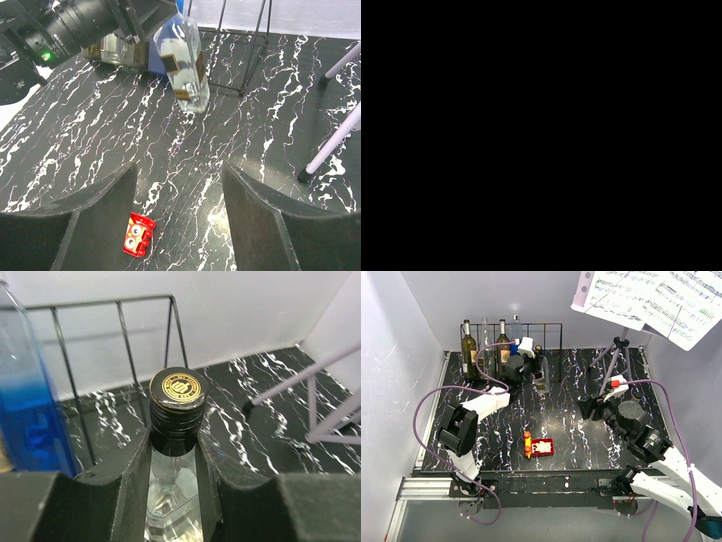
Straight-line distance, gripper fingertips to the wine bottle at (186,65)? Report lengths in centimetres.
29.0 cm.
